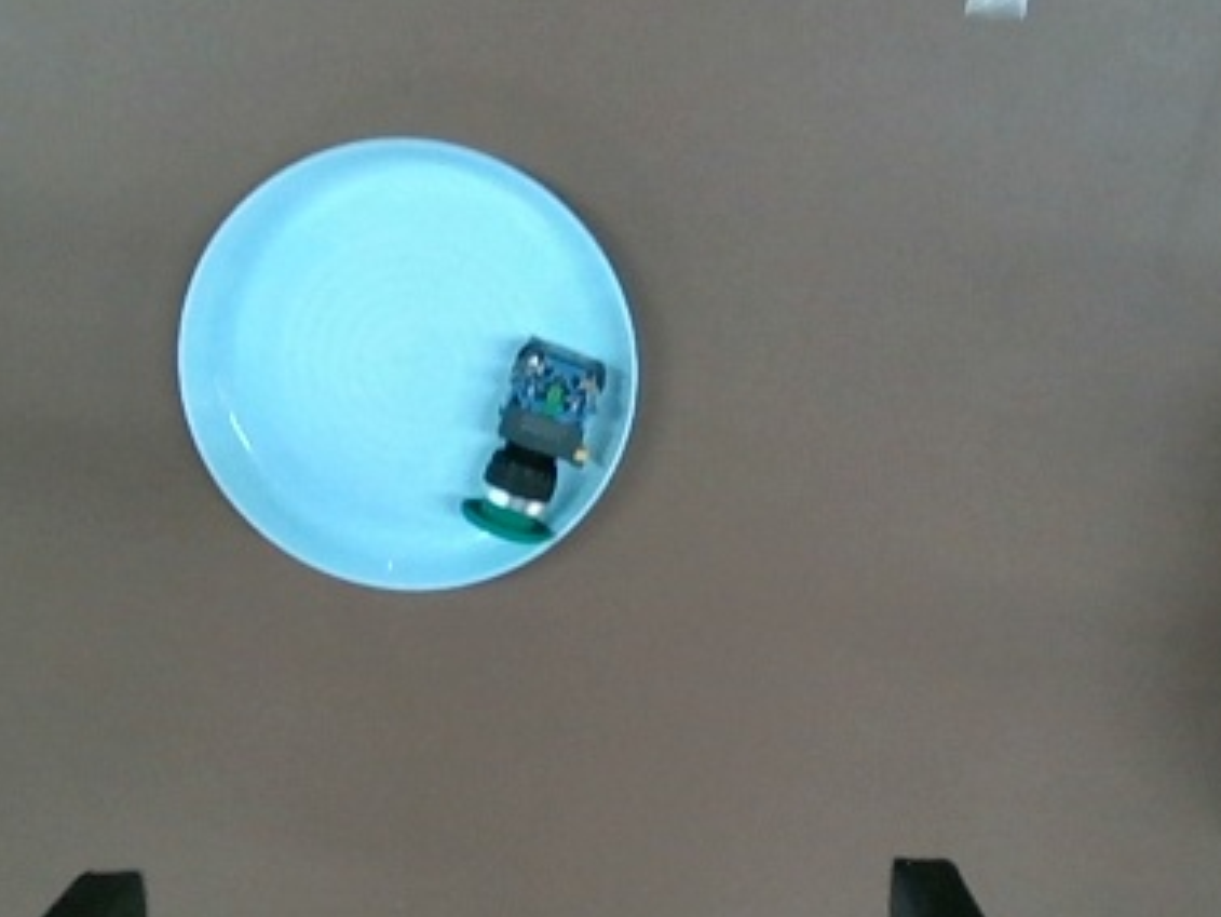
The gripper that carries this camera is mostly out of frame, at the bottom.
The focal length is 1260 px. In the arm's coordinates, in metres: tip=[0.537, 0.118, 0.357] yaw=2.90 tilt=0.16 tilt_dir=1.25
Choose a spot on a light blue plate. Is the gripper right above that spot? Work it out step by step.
Light blue plate: pixel (370, 293)
Going straight down, the gripper lands at: (591, 347)
Error right in the image ≈ -0.089 m
Error up in the image ≈ 0.023 m
Image right, in the arm's axes = (cos(yaw), sin(yaw)) = (cos(2.90), sin(2.90)) = (-0.971, 0.239)
Image up, in the arm's axes = (-sin(yaw), cos(yaw)) = (-0.239, -0.971)
Move = error right × image right + error up × image up = -0.089 × (-0.971, 0.239) + 0.023 × (-0.239, -0.971) = (0.081, -0.044) m
Goal = tip + move = (0.537, 0.118) + (0.081, -0.044) = (0.618, 0.074) m
Length of the move = √(0.081² + (-0.044)²) = 0.092 m
Lined up (within 0.02 m)? 0.092 ≥ 0.02, so no
